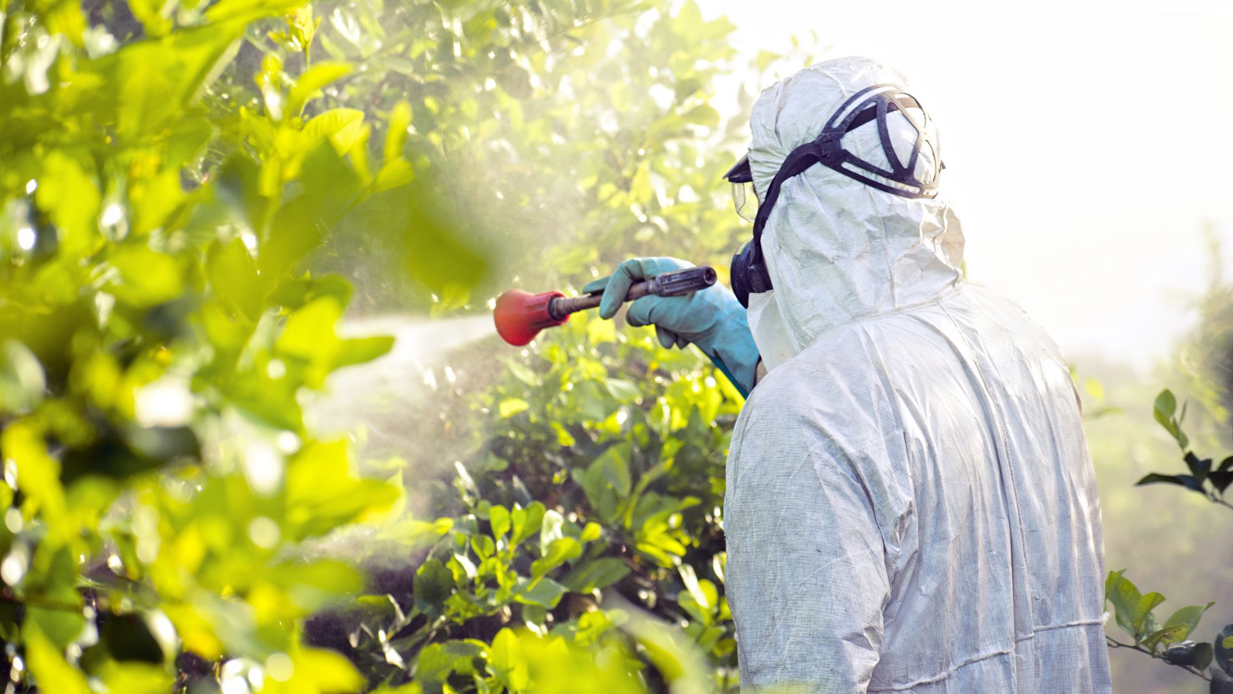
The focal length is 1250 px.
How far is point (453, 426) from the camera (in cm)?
188.4
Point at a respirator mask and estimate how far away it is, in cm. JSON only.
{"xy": [835, 160], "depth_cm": 136.5}
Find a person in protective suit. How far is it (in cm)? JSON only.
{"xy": [888, 424], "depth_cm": 123.8}
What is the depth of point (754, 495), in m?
1.22
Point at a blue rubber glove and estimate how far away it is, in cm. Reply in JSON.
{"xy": [686, 317], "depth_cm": 176.6}
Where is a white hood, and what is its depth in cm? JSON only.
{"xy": [842, 218], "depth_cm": 137.4}
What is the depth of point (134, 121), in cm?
69.8
